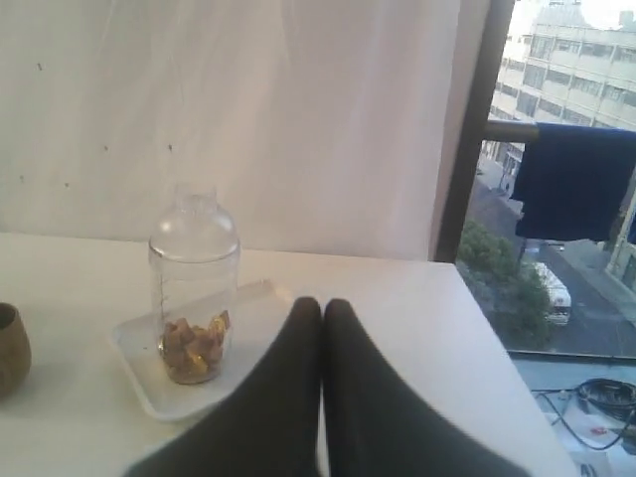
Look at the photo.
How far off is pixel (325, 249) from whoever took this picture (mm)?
Approximately 819 millimetres
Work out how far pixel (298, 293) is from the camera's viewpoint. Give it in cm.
Approximately 70.4 centimetres
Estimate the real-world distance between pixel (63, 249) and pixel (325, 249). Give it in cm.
Approximately 41.5 centimetres
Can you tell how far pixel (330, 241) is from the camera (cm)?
Approximately 81.3 centimetres
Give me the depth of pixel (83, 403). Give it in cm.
Approximately 48.6 centimetres
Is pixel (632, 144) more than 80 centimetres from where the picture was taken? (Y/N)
Y
